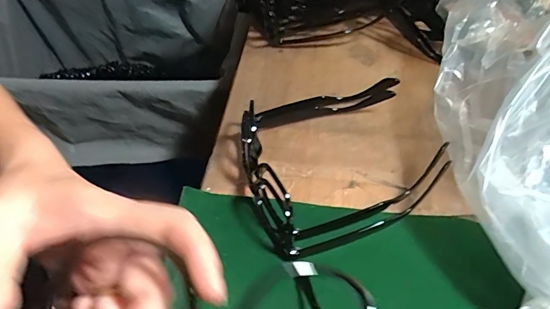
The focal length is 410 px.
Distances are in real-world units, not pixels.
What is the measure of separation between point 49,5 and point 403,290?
3.352ft

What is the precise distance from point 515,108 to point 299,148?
0.183 metres

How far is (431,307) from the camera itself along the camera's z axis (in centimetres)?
29.1

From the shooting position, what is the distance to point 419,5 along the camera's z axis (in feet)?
1.531

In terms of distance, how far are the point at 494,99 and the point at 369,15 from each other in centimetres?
17.7

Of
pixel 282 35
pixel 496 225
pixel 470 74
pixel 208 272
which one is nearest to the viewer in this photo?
pixel 208 272

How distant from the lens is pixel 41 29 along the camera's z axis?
1.022 m

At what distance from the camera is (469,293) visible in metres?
0.295

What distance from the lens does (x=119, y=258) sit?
0.180 m

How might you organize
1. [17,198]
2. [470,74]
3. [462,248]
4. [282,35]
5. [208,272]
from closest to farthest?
1. [208,272]
2. [17,198]
3. [462,248]
4. [470,74]
5. [282,35]

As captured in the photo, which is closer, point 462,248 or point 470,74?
point 462,248

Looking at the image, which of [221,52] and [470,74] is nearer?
[470,74]

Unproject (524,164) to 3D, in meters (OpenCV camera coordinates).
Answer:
(0.186, 0.007, 0.304)

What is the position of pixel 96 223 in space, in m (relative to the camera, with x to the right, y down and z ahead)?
(-0.075, 0.029, 0.172)

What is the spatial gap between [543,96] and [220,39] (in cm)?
76.1

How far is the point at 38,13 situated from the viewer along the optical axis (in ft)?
3.240

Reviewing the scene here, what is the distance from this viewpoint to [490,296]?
0.956 feet

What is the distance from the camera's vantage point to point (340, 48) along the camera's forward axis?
486 mm

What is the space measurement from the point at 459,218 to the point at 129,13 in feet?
2.780

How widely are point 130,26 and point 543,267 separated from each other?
0.939 m

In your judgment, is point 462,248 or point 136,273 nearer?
point 136,273

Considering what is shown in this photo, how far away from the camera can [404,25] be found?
473mm

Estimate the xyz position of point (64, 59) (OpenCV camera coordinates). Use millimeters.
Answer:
(-560, -251, 1079)
